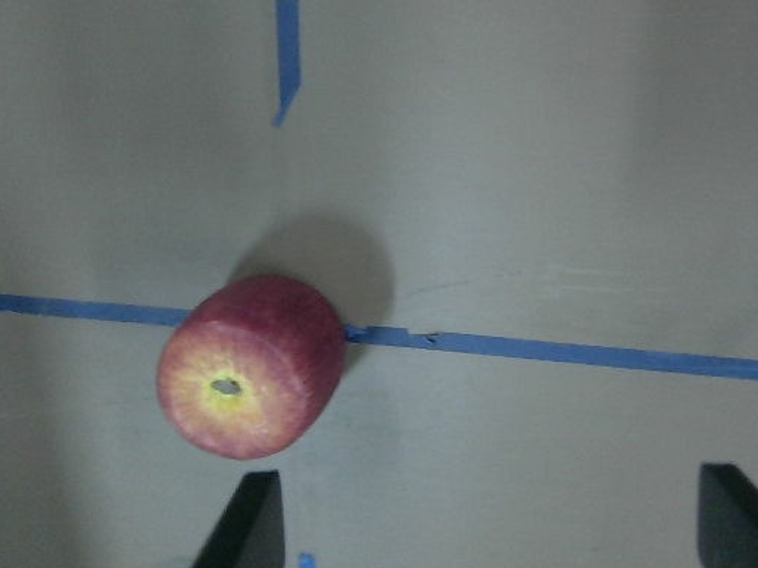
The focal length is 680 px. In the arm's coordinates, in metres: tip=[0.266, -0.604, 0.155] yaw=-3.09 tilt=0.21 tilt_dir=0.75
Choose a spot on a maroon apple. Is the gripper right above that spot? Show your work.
Maroon apple: at (250, 367)
Going straight down, the gripper lands at: (518, 287)
Gap right in the image ≈ -0.104 m
Gap up in the image ≈ -0.020 m
Image right, in the arm's axes = (cos(yaw), sin(yaw)) = (cos(-3.09), sin(-3.09)) = (-0.999, -0.052)
Image up, in the arm's axes = (-sin(yaw), cos(yaw)) = (0.052, -0.999)
Move = gap right × image right + gap up × image up = -0.104 × (-0.999, -0.052) + (-0.020) × (0.052, -0.999) = (0.103, 0.025) m
Goal = tip + move = (0.266, -0.604) + (0.103, 0.025) = (0.369, -0.579) m
Distance to move = √(0.103² + 0.025²) = 0.106 m
Lined up (within 0.02 m)? 0.106 ≥ 0.02, so no
